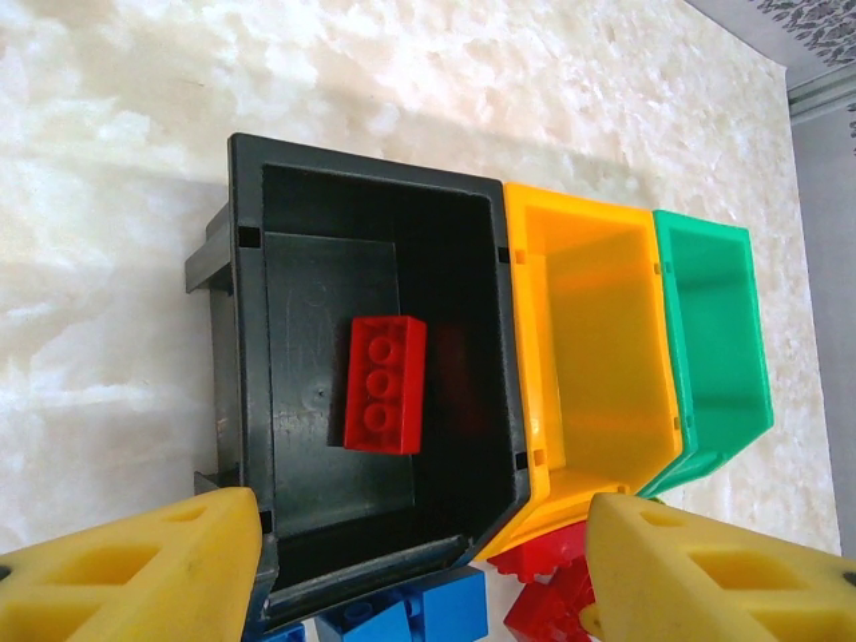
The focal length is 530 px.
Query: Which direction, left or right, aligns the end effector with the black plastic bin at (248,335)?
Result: Left
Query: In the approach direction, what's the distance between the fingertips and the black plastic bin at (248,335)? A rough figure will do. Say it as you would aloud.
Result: Three inches
